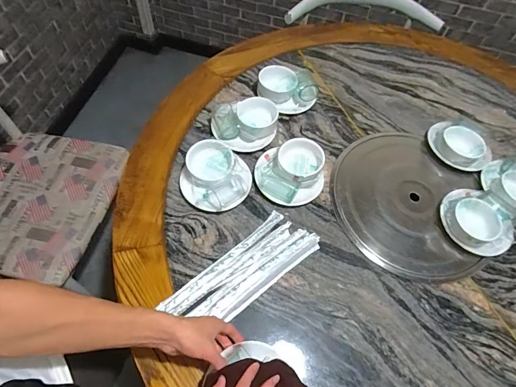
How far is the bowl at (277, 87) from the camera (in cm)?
86.6
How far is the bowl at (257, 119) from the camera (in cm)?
80.9
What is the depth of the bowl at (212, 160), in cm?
74.1
